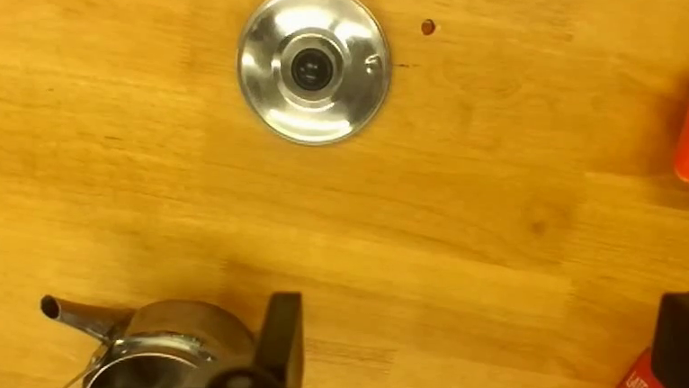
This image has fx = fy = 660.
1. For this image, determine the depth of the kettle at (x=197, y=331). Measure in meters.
0.422
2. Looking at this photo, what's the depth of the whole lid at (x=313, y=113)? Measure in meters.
0.413
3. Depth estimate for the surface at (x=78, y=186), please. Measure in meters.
0.451
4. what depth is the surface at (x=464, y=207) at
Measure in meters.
0.441
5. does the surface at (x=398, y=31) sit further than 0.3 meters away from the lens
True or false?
true
